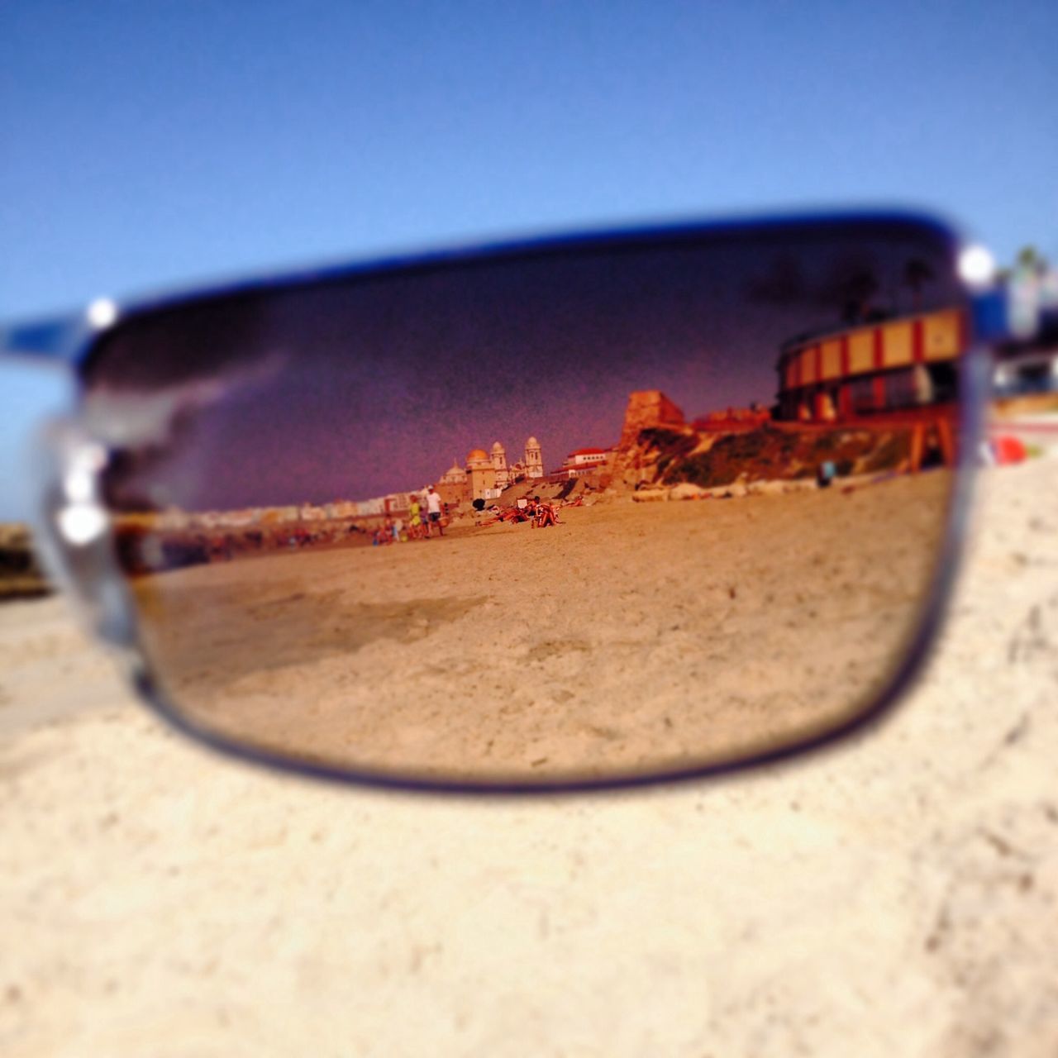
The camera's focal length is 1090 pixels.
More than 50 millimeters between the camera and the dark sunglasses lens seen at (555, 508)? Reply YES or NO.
YES

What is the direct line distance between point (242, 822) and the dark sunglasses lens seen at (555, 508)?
40 millimeters

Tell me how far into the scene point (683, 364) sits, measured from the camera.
71 millimeters

